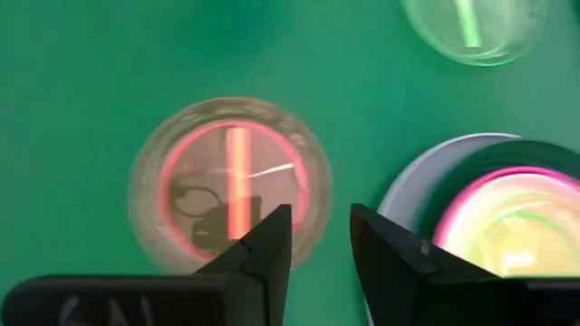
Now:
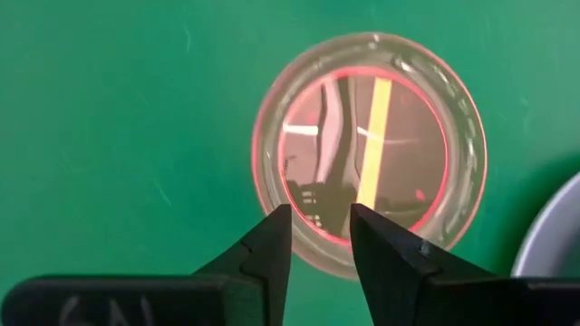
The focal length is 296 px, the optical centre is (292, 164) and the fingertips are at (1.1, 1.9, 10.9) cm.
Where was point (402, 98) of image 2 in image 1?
[261, 142]
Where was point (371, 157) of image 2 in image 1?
[239, 191]
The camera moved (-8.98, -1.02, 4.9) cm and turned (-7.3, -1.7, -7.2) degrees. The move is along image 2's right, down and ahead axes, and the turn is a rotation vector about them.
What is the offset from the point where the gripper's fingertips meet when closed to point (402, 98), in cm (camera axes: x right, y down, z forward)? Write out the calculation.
Same point in image 1: (261, 142)
Lens distortion: small
Corrected for the turn = (261, 142) rotated by (7.3, 1.7, 7.2) degrees = (275, 100)
Shift in x = 275 - 402 = -127 px
Pixels from centre = 275 - 292 = -17 px
Depth = (focal length * move right - pixels from centre * move ahead) / shift = (296 * (-8.98) - (-17) * 4.9) / (-127) = (-2658.08 - (-83.3)) / (-127) = -2574.78 / (-127) = 20.3 cm
Right of the camera = (x - centre x) * depth / focal length = (402 - 292) * 20.3 / 296 = 7.5 cm
Down from the camera = (y - centre y) * depth / focal length = (98 - 164) * 20.3 / 296 = -4.5 cm
Offset = (right, down, depth) - fingertips = (7.5, -4.5, 20.3) - (1.1, 1.9, 10.9) = (6.4, -6.4, 9.4) cm
Between the fingers? no
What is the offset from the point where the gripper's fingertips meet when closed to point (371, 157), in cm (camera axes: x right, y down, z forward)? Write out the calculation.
Same point in image 1: (239, 191)
Lens distortion: small
Corrected for the turn = (239, 191) rotated by (7.3, 1.7, 7.2) degrees = (248, 147)
Shift in x = 248 - 371 = -123 px
Pixels from centre = 248 - 292 = -44 px
Depth = (focal length * move right - pixels from centre * move ahead) / shift = (296 * (-8.98) - (-44) * 4.9) / (-123) = (-2658.08 - (-215.6)) / (-123) = -2442.48 / (-123) = 19.9 cm
Right of the camera = (x - centre x) * depth / focal length = (371 - 292) * 19.9 / 296 = 5.3 cm
Down from the camera = (y - centre y) * depth / focal length = (157 - 164) * 19.9 / 296 = -0.5 cm
Offset = (right, down, depth) - fingertips = (5.3, -0.5, 19.9) - (1.1, 1.9, 10.9) = (4.2, -2.4, 9.0) cm
Between the fingers? no
